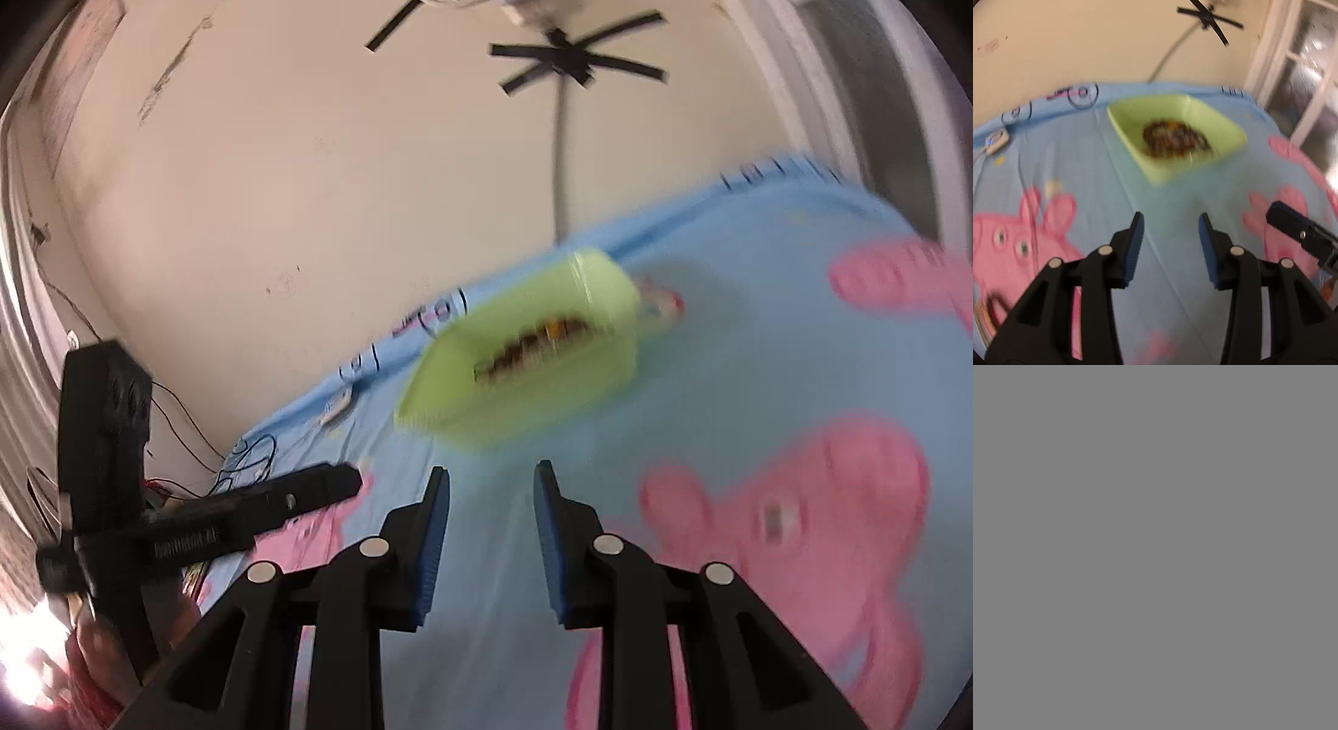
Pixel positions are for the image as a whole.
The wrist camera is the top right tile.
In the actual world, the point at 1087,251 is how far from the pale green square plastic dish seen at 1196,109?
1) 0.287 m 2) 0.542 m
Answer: 1)
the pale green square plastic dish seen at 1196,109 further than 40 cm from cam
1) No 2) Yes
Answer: 1)
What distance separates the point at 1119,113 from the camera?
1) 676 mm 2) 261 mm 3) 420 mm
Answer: 2)
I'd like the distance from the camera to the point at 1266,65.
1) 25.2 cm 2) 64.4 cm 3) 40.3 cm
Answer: 3)
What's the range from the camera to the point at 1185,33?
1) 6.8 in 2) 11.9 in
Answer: 2)
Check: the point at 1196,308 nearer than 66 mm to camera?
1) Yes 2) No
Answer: 2)
